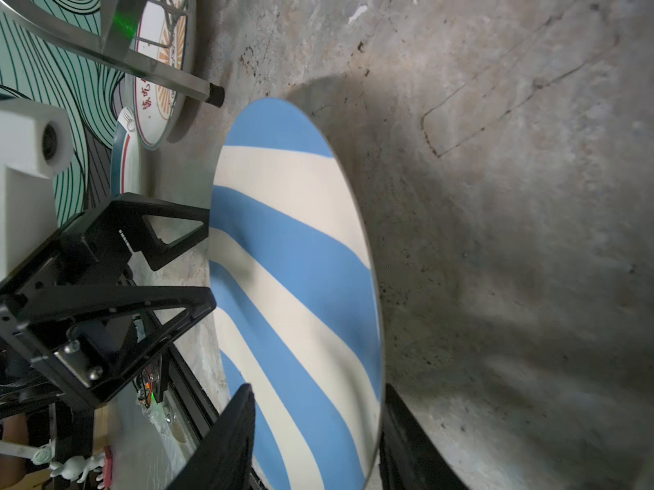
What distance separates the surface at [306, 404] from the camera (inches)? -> about 4.7 inches
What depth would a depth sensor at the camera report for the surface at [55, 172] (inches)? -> about 5.7 inches
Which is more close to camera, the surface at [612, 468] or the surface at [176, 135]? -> the surface at [612, 468]
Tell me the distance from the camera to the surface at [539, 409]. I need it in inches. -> about 3.6 inches
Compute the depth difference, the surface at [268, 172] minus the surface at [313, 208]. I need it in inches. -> about 1.1 inches
